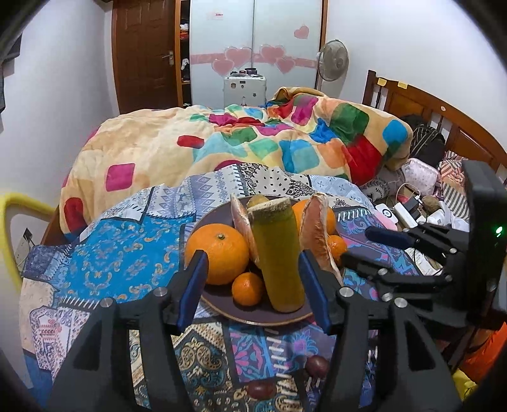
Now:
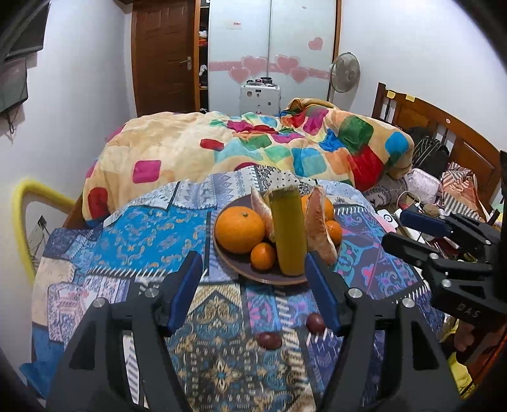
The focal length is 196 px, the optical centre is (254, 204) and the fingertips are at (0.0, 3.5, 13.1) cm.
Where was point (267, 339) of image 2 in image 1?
[259, 390]
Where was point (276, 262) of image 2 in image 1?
[265, 295]
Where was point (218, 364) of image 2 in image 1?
out of view
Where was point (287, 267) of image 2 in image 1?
[279, 304]
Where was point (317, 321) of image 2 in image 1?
[317, 365]
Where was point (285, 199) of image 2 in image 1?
[272, 223]
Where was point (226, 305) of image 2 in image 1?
[206, 348]
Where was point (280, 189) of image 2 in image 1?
[265, 207]
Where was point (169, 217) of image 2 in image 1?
[139, 234]
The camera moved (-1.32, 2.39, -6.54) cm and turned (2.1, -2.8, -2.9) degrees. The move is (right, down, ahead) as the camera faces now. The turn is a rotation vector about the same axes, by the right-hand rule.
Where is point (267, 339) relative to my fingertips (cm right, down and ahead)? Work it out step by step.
Same point in image 1: (259, 390)
Lens distortion: too large to triangulate
Estimated depth ~ 16.7 cm
Right of the camera ~ 1.4 cm
Down from the camera ~ 14.1 cm
From the fingertips = (right, down, depth) - fingertips = (1.4, 14.1, 16.7) - (0.0, 3.5, 13.1) = (1.4, 10.6, 3.6) cm
Would closing now pinch that exact spot? no
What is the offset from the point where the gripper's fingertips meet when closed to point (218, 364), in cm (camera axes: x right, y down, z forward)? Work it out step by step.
Same point in image 1: out of view, so can't triangulate
Estimated depth ~ 15.0 cm
Right of the camera ~ -3.8 cm
Down from the camera ~ 16.8 cm
From the fingertips = (right, down, depth) - fingertips = (-3.8, 16.8, 15.0) - (0.0, 3.5, 13.1) = (-3.8, 13.3, 1.9) cm
Would closing now pinch that exact spot? no
